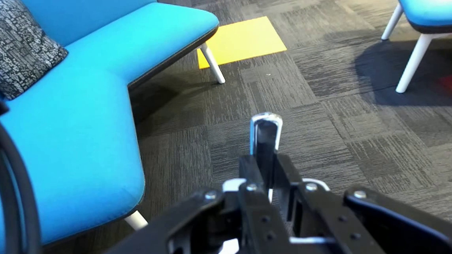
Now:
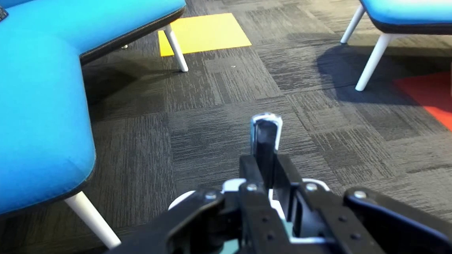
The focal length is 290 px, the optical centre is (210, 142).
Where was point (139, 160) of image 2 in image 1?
[182, 172]
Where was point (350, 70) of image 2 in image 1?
[391, 70]
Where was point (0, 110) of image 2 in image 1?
[69, 147]
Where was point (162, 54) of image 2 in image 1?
[200, 66]
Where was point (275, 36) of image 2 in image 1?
[311, 38]
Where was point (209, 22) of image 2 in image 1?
[244, 28]
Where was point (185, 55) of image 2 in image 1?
[221, 66]
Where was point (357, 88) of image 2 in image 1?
[397, 90]
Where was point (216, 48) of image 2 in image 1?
[251, 56]
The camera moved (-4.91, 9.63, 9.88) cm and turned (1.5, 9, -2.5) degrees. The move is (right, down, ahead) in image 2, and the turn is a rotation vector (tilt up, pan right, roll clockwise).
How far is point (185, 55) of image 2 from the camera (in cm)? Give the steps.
Same point in image 1: (221, 66)
Lens distortion: small
Without the rotation = (221, 66) rotated by (-1.5, -9, 2.5) degrees = (179, 73)
Disparity in y = 73 - 55 = 18 px
Pixels from centre = 73 - 142 = -69 px
Depth = (focal length · move down - pixels from centre · move ahead) / disparity = (290 · 9.63 - (-69) · 9.88) / 18 = (2792.7 - (-681.72)) / 18 = 3474.42 / 18 = 193.0 cm
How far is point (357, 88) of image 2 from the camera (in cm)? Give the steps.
Same point in image 1: (397, 90)
Lens distortion: small
Without the rotation = (397, 90) rotated by (-1.5, -9, 2.5) degrees = (339, 108)
Disparity in y = 108 - 88 = 20 px
Pixels from centre = 108 - 142 = -34 px
Depth = (focal length · move down - pixels from centre · move ahead) / disparity = (290 · 9.63 - (-34) · 9.88) / 20 = (2792.7 - (-335.92)) / 20 = 3128.62 / 20 = 156.4 cm
